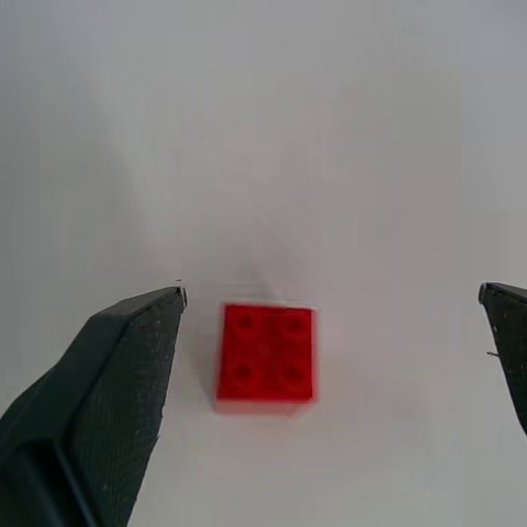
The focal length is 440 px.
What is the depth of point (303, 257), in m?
0.182
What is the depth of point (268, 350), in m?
0.138
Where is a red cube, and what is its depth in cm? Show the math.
Pixel: (266, 354)
Edges: (264, 405), (272, 304)
Apparent span = sqrt((272 - 264)^2 + (405 - 304)^2) = 101 px
True span ≈ 3.3 cm
Distance = focal length * true span / apparent span = 440 * 3.3 / 101 = 14.4 cm
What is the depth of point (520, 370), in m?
0.086
